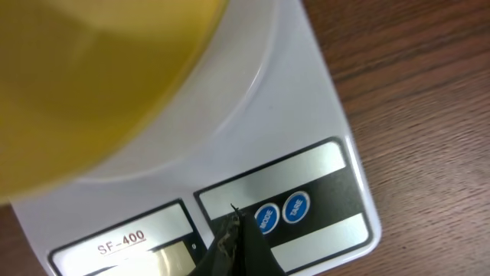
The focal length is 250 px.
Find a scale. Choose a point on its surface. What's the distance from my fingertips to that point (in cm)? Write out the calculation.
Where the fingertips would meet: pixel (242, 226), depth ≈ 9.5 cm
Scale: pixel (274, 165), depth ≈ 10.8 cm
Ahead = object depth − fingertip depth = 10.8 − 9.5 = 1.3 cm
Right of the fingertips ≈ 1.4 cm
Down from the fingertips ≈ -2.2 cm
Straight-line distance = √(ahead² + right² + down²) = √(1.3² + 1.4² + (-2.2)²) = 2.9 cm
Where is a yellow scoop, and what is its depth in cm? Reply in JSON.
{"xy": [99, 56], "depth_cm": 8.7}
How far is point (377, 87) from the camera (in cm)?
12.7
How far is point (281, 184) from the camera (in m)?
0.110
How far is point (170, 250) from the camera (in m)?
0.114
